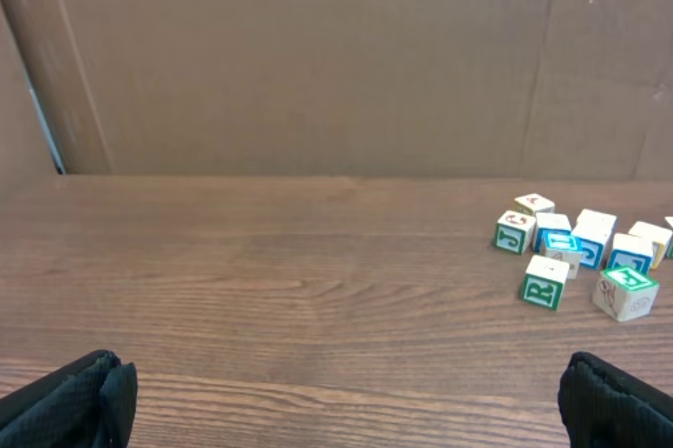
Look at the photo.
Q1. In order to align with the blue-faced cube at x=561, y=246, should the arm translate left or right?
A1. right

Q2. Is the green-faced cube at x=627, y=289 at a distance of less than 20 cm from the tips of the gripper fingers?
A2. no

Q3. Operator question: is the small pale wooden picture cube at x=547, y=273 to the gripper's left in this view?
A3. no

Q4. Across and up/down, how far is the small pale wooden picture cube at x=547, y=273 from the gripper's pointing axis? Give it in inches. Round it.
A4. 7 in to the right, 5 in down

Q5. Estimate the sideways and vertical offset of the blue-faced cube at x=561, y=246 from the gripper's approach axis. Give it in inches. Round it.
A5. 8 in to the right, 5 in down

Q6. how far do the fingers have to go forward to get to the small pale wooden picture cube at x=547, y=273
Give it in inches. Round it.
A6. approximately 9 in

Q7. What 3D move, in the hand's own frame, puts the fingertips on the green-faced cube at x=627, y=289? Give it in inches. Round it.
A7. 9 in to the right, 5 in down, 8 in forward

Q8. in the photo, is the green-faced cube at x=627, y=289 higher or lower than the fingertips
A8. higher

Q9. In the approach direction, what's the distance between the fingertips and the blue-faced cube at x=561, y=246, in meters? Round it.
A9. approximately 0.26 m

